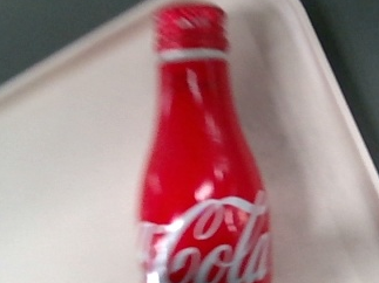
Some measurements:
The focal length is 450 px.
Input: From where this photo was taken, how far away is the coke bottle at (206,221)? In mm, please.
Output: 163
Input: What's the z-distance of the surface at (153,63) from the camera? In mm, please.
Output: 223
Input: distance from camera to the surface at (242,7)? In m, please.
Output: 0.207
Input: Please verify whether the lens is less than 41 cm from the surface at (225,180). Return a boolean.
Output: true
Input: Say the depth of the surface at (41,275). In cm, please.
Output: 24.7
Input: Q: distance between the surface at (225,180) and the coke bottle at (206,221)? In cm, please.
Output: 1.6
